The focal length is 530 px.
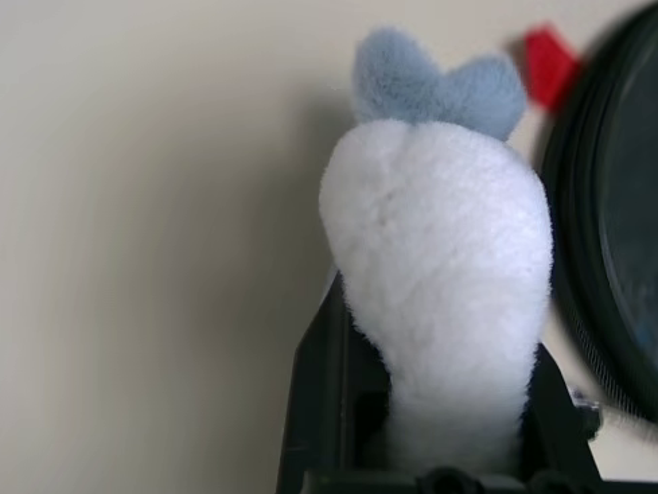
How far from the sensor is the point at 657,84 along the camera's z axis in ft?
0.601

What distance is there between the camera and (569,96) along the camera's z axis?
0.622ft

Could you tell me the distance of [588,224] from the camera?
0.170m

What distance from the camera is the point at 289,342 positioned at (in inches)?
6.65

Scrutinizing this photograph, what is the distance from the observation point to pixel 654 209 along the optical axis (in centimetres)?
17.6

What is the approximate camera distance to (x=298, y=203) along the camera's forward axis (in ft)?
0.577

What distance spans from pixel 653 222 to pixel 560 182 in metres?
0.034

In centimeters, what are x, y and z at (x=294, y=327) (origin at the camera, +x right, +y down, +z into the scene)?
(-1.1, 2.5, 17.0)

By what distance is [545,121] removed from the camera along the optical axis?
190 mm

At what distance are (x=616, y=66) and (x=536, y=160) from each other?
4.4 centimetres

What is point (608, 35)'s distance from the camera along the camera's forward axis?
193 mm

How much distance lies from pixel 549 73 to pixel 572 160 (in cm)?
3.7

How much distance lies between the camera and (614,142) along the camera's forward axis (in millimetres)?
177

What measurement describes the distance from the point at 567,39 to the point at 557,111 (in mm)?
29

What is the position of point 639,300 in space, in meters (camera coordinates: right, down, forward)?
(0.102, 0.018, 0.169)

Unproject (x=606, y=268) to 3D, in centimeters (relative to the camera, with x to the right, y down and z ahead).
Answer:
(9.0, 0.7, 16.7)
